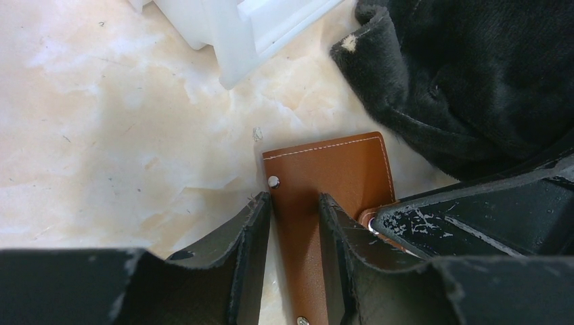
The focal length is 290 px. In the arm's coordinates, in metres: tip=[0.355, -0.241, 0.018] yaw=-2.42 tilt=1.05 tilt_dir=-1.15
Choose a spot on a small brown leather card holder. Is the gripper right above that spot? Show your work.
Small brown leather card holder: pixel (338, 167)
Spot straight below the gripper: (287, 200)
Error right in the picture ≈ 0.030 m
Error up in the picture ≈ 0.018 m
Picture right, in the arm's axes = (cos(yaw), sin(yaw)) = (cos(-2.42), sin(-2.42)) = (-0.751, -0.661)
Picture up, in the arm's axes = (-sin(yaw), cos(yaw)) = (0.661, -0.751)
Move = error right × picture right + error up × picture up = 0.030 × (-0.751, -0.661) + 0.018 × (0.661, -0.751) = (-0.011, -0.033) m
Goal = tip + move = (0.355, -0.241) + (-0.011, -0.033) = (0.344, -0.274) m
Distance to move = √((-0.011)² + (-0.033)²) = 0.035 m
Lined up (within 0.02 m)? 0.035 ≥ 0.02, so no
